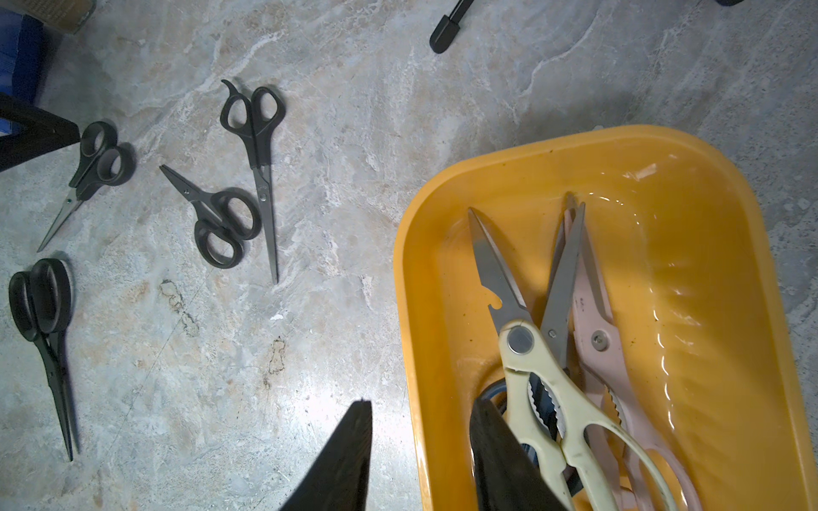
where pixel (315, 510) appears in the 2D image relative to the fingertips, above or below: below
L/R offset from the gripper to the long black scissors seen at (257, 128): 13.6 cm left
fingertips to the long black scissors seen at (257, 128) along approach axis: 19.5 cm
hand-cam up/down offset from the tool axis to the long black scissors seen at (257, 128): 6.7 cm up
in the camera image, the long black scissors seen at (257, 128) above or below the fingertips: above
